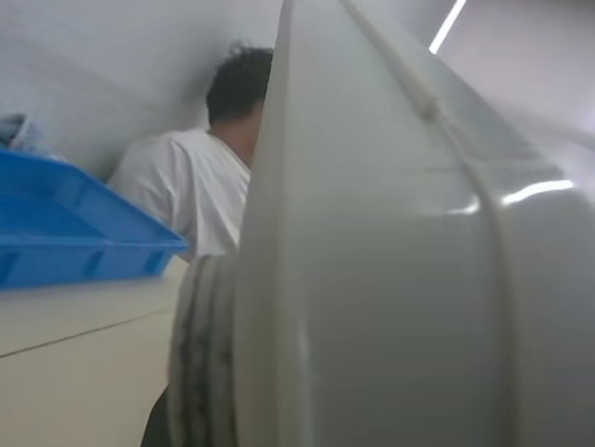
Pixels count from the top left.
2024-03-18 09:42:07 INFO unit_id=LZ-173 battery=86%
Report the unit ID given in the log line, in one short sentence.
The unit ID is LZ-173.
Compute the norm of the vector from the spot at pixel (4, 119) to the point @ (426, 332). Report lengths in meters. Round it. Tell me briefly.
Looks like 0.86 metres.
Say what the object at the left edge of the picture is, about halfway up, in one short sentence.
It is a blue plastic tray.
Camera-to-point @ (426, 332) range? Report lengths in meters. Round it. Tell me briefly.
I'd estimate 0.05 metres.
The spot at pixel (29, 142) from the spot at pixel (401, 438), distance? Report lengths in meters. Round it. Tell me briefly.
Around 0.86 metres, point to point.
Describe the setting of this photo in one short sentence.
It is an indoor space with pale walls and a bright strip light overhead.
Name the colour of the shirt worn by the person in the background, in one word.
White
